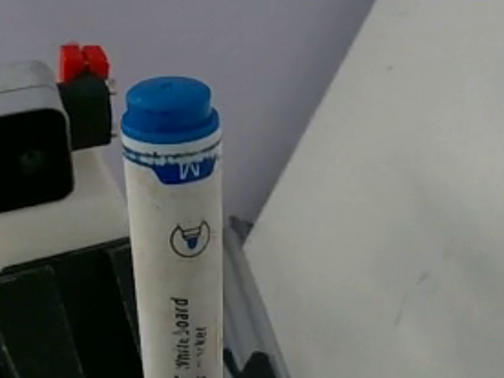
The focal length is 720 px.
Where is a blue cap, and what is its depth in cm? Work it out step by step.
Position in the image: (170, 108)
Opposite edges: (126, 110), (214, 110)
Apparent size = 214 - 126 = 88 px
Real size ≈ 1.2 cm
Distance = focal length * real size / apparent size = 720 * 1.2 / 88 = 9.8 cm
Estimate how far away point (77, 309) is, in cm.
21.6
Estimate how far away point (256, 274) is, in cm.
67.5
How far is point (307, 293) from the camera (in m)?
0.579
